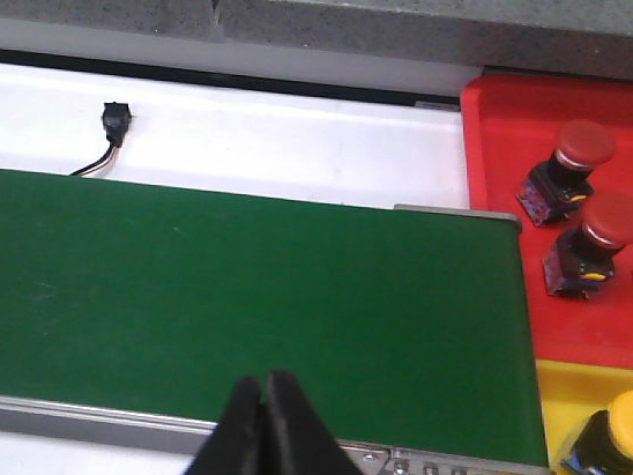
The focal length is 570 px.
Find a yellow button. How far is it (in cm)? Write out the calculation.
Location: (622, 407)
Endpoints: (620, 394), (620, 452)
Span in pixels = 452 - 394 = 58 px
Actual span: about 2.8 cm
Distance from the camera = focal length * actual span / span in pixels = 570 * 2.8 / 58 = 27.5 cm
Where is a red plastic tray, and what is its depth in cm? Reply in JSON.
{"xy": [513, 114], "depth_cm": 48.5}
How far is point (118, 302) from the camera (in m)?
0.323
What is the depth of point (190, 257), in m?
0.339
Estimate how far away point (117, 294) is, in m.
0.326
